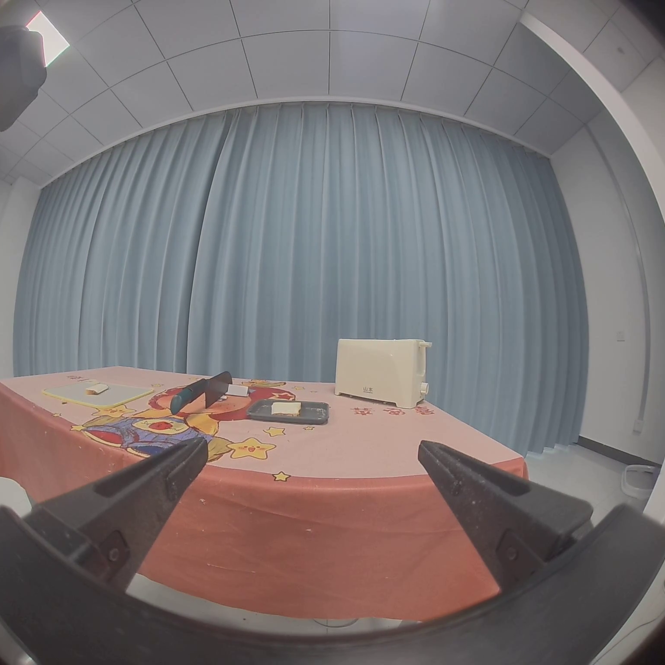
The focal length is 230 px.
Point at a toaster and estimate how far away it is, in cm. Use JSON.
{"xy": [380, 370], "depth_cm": 52.9}
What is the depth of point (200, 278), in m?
1.307
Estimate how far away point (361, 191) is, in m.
1.325
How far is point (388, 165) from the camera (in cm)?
131.9
